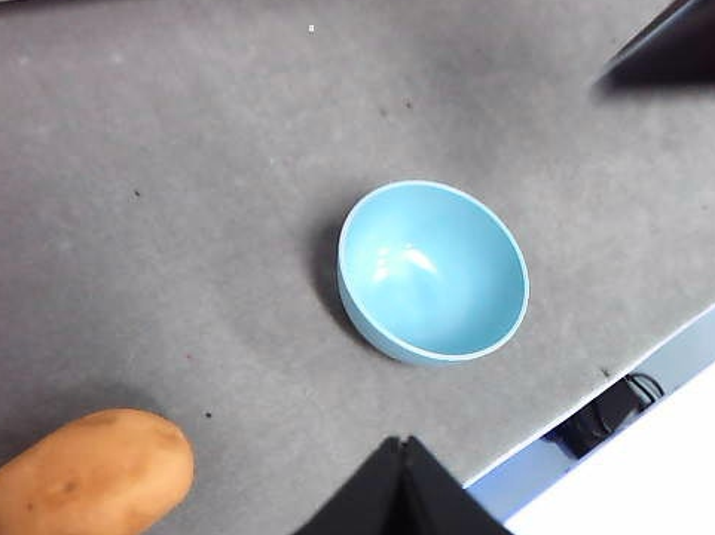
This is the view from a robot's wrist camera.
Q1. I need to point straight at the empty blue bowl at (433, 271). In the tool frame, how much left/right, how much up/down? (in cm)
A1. 2.1 centimeters right / 5.6 centimeters down.

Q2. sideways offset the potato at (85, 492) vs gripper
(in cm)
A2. 13.8 centimeters left.

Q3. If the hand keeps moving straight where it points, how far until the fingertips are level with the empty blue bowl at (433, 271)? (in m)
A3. About 0.336 meters.

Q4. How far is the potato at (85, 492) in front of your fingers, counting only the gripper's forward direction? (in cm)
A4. About 14.5 centimeters.

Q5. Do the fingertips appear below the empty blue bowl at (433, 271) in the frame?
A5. Yes.

